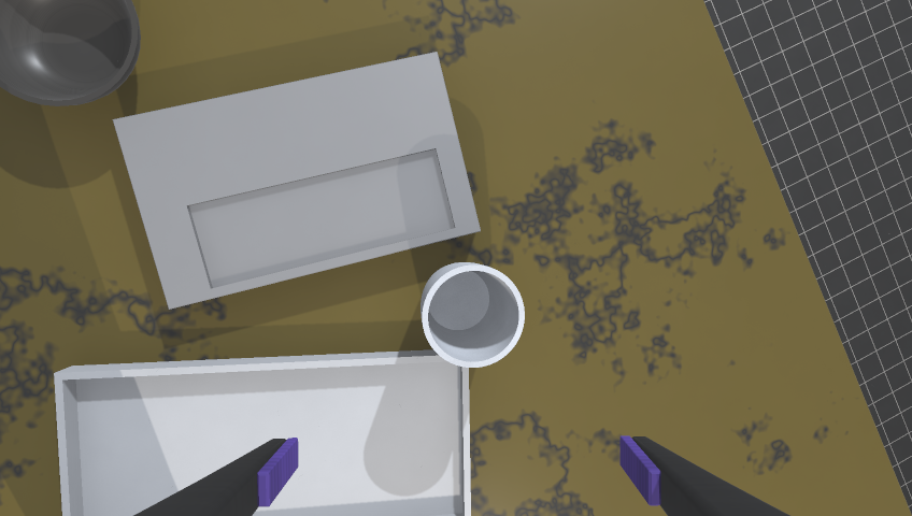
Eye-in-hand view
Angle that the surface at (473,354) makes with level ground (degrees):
89
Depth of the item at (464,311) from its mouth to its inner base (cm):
6.6
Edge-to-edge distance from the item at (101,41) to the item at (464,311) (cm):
20.0
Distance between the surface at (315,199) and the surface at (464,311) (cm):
11.7
